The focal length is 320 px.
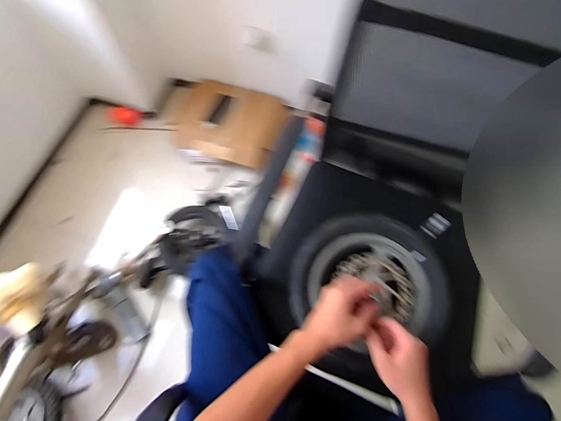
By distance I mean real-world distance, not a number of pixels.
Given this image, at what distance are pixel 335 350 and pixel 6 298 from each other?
0.816 m

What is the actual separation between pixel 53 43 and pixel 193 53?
1.569ft

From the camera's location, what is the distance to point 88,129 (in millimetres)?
1350

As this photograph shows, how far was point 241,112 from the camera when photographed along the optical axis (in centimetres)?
116.3

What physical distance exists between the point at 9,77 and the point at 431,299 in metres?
1.434

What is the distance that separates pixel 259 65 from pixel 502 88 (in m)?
0.886

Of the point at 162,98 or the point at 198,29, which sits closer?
the point at 198,29

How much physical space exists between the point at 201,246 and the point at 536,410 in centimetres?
98.6

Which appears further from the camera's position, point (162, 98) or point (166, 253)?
point (162, 98)

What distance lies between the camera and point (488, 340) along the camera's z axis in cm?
107.4

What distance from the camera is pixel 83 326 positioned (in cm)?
92.0

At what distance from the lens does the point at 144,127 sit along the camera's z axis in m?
1.326

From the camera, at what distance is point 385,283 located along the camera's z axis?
58.5 centimetres

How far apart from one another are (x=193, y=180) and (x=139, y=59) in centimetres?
49.5

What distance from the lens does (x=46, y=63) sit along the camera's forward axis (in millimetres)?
1155

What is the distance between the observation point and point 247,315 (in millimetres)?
597

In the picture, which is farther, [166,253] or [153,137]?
[153,137]

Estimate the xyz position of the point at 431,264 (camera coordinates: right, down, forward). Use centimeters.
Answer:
(28.1, 10.1, 59.6)

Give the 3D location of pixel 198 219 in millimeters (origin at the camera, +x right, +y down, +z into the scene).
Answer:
(-295, 31, 1151)

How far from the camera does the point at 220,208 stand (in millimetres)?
1220

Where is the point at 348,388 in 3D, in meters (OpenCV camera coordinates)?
(0.139, 0.362, 0.651)
